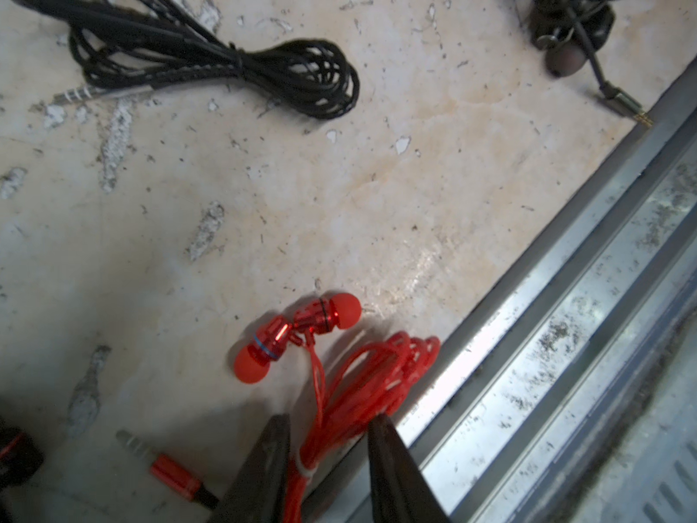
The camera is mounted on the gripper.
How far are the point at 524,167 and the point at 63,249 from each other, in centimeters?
About 17.5 centimeters, straight-line.
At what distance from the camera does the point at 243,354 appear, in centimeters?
Approximately 9.8 centimeters.
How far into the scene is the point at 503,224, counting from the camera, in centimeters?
I'd estimate 12.5 centimeters.
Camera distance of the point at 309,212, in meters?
Depth: 0.108 meters.
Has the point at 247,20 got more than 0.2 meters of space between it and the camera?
No.
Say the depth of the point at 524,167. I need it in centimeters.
Somewhere near 12.9 centimeters.
